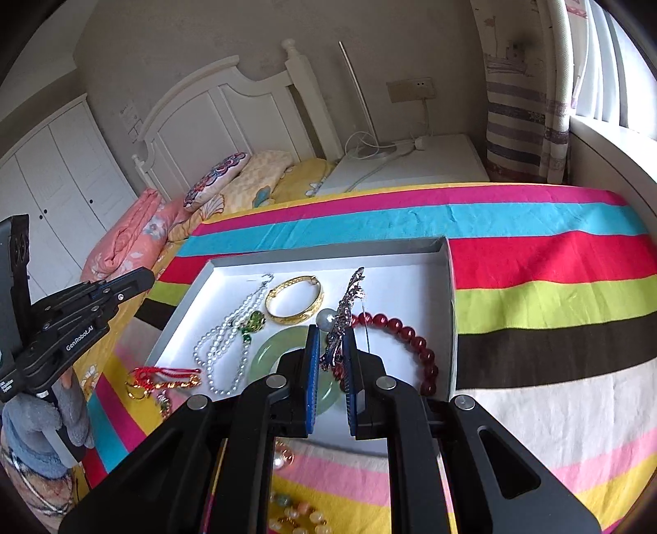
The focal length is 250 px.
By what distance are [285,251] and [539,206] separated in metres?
0.309

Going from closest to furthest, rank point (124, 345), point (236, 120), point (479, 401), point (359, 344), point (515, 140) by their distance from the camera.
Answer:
point (479, 401) → point (359, 344) → point (124, 345) → point (515, 140) → point (236, 120)

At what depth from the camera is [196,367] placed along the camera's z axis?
22.7cm

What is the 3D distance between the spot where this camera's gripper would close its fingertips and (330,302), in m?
0.103

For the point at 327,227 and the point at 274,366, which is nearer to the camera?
the point at 274,366

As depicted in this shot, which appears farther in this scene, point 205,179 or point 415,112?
point 205,179

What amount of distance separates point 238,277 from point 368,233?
0.568 feet

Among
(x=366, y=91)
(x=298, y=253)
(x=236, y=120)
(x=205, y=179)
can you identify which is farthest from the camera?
(x=236, y=120)

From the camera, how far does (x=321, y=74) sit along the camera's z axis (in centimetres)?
79.3

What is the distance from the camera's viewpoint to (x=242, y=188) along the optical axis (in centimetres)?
89.4

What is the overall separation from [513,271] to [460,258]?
0.178 ft

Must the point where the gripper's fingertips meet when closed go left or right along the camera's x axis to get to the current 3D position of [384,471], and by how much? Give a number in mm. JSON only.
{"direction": "right", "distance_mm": 33}

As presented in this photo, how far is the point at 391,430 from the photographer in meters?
0.061

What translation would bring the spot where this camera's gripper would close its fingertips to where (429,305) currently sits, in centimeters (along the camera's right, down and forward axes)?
(7.9, -0.9, 6.3)

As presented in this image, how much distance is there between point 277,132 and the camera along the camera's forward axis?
1.010m

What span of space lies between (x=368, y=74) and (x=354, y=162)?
37.9 centimetres

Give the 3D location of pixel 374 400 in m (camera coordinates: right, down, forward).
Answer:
(0.014, 0.043, 0.075)

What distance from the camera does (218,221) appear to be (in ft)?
1.654

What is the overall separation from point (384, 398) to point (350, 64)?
3.209ft

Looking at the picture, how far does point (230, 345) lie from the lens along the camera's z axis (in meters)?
0.234

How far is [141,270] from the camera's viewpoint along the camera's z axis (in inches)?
6.78

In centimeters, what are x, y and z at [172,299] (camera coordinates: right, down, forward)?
(-25.7, 4.5, 35.2)

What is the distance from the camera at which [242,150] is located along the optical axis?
1130 millimetres

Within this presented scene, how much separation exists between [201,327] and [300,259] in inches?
5.74

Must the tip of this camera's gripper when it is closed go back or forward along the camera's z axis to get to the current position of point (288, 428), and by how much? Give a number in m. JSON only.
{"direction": "back", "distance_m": 0.062}

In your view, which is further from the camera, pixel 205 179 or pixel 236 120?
pixel 236 120

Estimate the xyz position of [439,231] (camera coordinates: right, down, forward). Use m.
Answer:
(0.117, -0.042, 0.251)
